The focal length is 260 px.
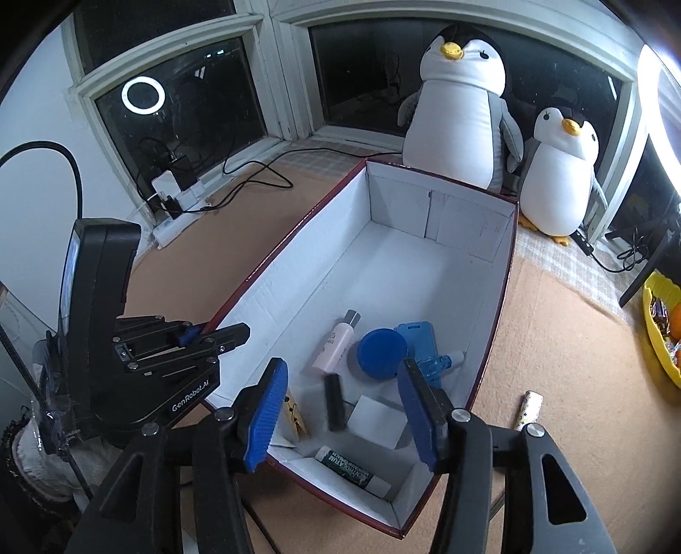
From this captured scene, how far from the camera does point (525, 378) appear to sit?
0.718 feet

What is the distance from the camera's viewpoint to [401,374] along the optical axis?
0.109 meters

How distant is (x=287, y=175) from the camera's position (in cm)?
48.4

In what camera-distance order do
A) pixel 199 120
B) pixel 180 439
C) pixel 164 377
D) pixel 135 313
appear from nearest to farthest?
pixel 180 439 < pixel 164 377 < pixel 135 313 < pixel 199 120

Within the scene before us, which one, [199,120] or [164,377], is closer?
[164,377]

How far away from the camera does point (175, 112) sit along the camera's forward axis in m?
0.359

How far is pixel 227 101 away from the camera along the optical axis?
1.462ft

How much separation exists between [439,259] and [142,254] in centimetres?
53.0

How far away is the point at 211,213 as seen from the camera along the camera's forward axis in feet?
1.466

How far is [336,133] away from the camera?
563mm

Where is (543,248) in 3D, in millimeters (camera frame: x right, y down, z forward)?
(312, -74, 313)

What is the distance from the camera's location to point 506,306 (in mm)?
269

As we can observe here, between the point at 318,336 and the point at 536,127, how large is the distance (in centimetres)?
42.0

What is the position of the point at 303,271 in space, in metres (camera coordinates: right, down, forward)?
(-0.040, -0.025, 0.273)

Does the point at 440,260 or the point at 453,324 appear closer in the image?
the point at 453,324

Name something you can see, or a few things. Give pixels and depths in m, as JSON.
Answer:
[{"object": "patterned tube", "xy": [528, 411], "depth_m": 0.191}, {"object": "white charger", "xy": [377, 422], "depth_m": 0.200}, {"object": "blue round lid", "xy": [381, 354], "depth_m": 0.243}, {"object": "black stick", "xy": [334, 403], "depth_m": 0.230}]

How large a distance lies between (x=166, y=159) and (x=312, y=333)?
435mm

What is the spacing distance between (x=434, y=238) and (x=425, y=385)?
0.279m
